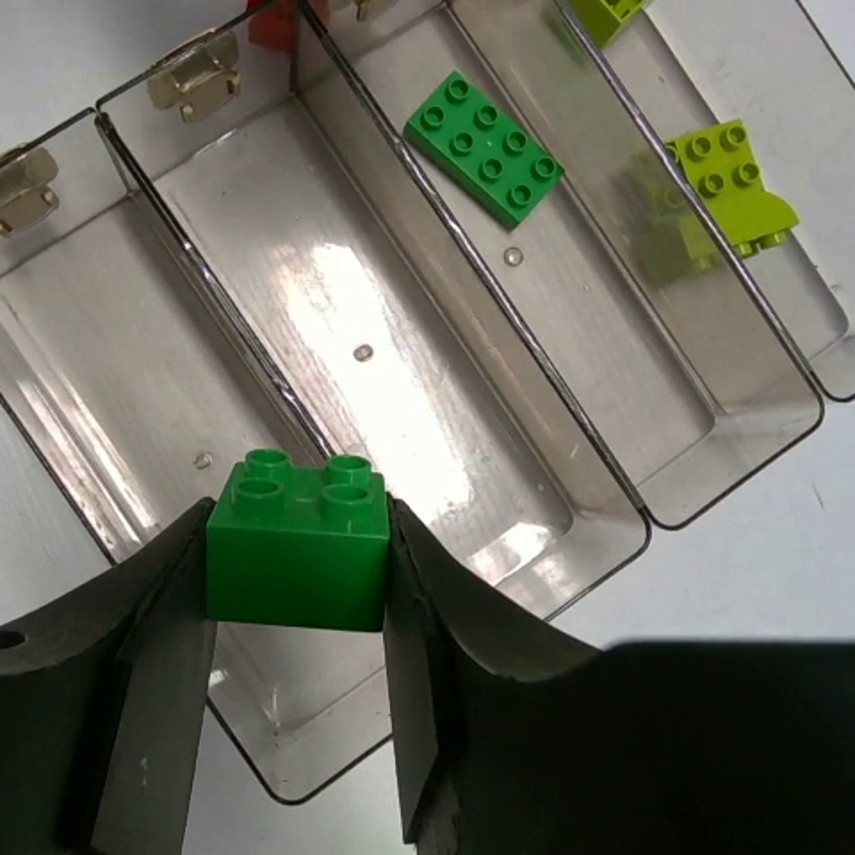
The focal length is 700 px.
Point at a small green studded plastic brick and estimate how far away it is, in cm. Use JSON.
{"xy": [298, 542], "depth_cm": 11.9}
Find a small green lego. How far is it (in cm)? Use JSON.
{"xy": [610, 25], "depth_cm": 28.8}
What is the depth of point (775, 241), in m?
0.281
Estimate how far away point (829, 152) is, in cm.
27.6
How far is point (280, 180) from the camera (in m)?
0.294
